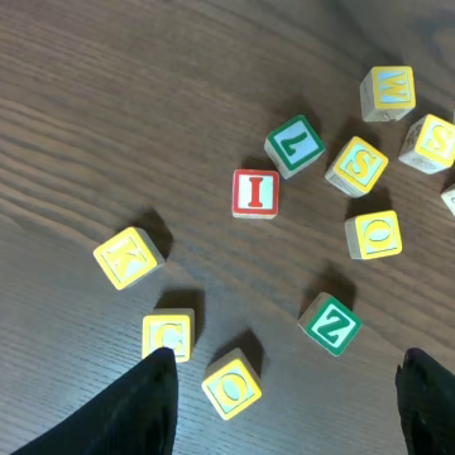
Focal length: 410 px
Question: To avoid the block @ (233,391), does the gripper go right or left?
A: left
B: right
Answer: B

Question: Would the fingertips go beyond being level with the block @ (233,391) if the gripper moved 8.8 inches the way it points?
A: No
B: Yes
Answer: B

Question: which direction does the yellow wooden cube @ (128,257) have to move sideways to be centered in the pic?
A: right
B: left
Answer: A

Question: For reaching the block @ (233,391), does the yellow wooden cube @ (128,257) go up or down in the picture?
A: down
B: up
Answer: A

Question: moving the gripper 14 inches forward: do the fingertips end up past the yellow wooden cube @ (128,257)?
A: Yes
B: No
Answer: A

